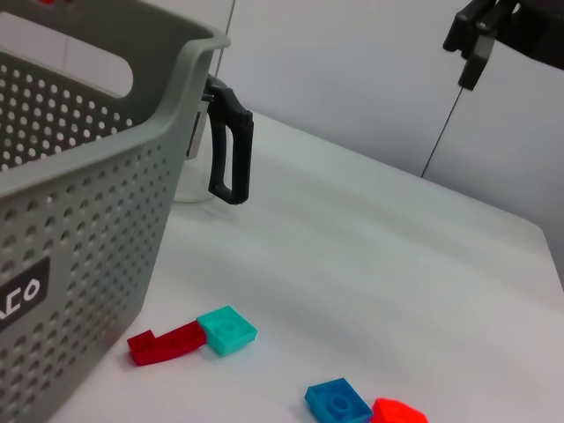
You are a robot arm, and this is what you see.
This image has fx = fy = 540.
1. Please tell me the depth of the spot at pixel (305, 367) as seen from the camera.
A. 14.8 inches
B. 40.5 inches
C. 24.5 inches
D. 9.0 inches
A. 14.8 inches
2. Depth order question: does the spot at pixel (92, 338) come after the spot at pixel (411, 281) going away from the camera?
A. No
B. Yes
A. No
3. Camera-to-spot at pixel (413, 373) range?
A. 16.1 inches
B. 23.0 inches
A. 16.1 inches
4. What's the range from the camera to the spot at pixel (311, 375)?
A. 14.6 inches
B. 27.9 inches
A. 14.6 inches
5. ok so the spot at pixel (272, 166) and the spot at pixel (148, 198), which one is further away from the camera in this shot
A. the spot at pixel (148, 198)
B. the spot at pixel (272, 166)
B. the spot at pixel (272, 166)
